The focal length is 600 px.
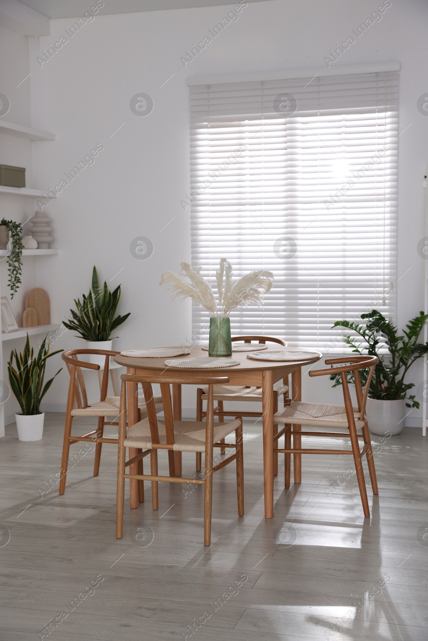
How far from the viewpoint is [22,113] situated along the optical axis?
5.38 m

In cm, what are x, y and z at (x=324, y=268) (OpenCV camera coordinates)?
(92, -43, 501)

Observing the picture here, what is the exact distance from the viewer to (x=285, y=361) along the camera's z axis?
3127 mm

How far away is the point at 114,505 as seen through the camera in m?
3.24

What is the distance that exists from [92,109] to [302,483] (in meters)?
3.71

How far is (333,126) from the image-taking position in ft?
16.1

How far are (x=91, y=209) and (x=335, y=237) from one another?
7.11 feet

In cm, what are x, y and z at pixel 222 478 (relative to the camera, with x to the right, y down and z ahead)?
(5, 97, 371)

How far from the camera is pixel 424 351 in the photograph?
4556 mm

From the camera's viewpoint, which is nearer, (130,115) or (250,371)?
(250,371)

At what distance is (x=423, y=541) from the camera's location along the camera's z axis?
9.01 feet

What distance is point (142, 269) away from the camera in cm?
535

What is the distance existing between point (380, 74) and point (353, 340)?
2.12 meters

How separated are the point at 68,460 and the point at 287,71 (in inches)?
136

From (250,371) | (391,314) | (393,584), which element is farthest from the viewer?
(391,314)

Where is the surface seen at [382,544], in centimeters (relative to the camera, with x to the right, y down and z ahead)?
(76, 101, 272)

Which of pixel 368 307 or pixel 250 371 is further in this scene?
pixel 368 307

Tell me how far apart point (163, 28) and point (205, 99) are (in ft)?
2.35

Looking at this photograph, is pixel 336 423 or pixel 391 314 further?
pixel 391 314

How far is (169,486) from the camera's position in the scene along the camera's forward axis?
11.8ft

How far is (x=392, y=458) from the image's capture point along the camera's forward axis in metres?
4.06

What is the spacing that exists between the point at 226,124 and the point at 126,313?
1.86 metres

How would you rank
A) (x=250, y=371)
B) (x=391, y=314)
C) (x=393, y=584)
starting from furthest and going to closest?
(x=391, y=314) > (x=250, y=371) > (x=393, y=584)
